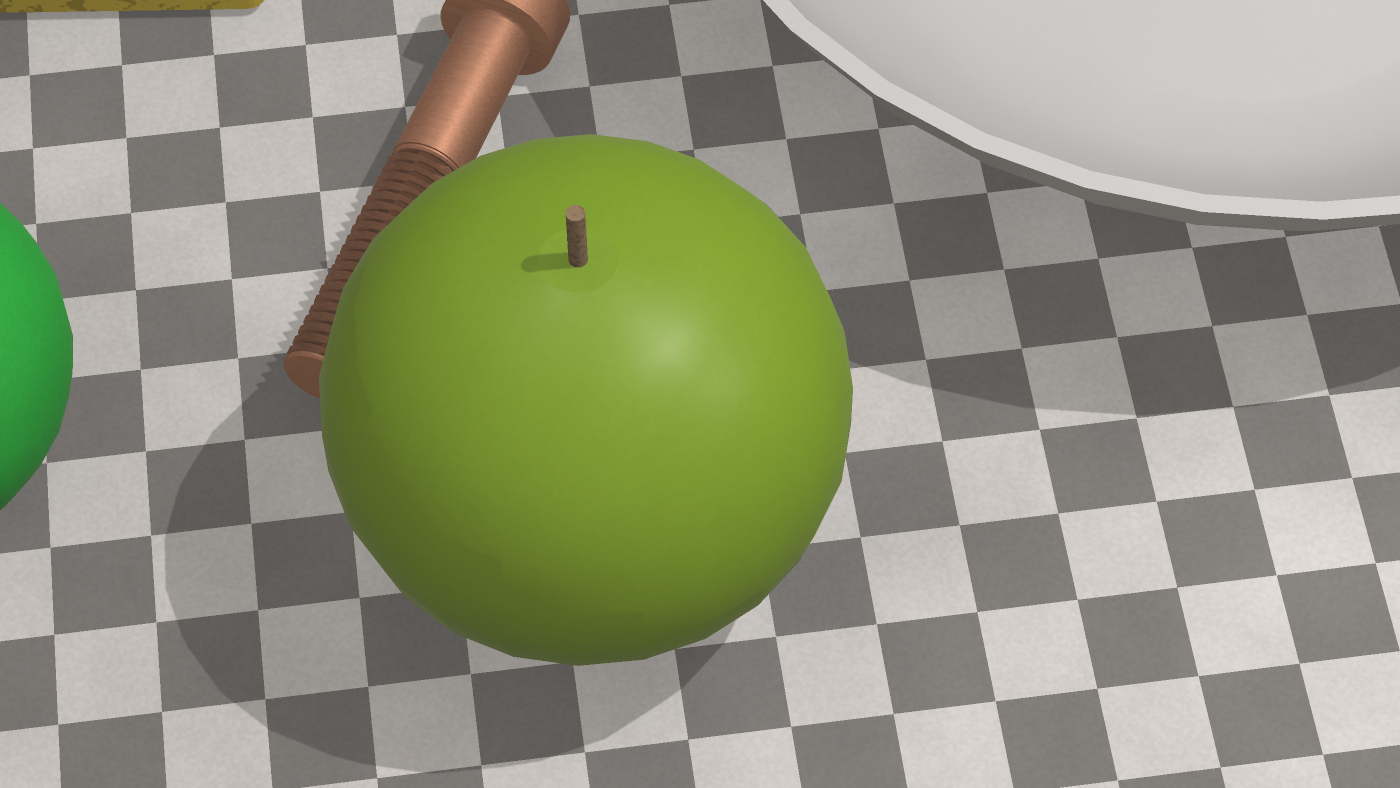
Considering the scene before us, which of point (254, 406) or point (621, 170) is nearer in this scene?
point (621, 170)

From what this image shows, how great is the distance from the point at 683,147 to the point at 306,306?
0.209 ft

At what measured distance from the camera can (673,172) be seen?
475mm

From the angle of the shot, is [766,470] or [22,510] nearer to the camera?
[766,470]

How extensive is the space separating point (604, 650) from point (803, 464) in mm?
37

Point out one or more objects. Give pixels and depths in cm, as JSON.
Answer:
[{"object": "bolt", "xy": [437, 137], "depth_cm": 53.6}]

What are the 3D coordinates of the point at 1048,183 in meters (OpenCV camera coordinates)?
(0.049, -0.029, 0.500)

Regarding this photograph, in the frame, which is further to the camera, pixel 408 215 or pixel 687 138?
pixel 687 138

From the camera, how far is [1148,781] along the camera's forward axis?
0.49 metres

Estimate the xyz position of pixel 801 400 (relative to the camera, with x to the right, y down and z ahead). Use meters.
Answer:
(0.013, 0.001, 0.468)

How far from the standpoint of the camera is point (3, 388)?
1.586 ft

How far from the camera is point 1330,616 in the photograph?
0.51 meters

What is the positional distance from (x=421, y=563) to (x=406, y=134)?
93 mm

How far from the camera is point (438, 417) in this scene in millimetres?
459

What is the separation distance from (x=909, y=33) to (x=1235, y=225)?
74 millimetres

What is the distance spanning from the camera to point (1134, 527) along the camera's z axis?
0.52 meters

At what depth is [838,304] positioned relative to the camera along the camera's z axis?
53.8cm

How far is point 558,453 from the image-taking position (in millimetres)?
454
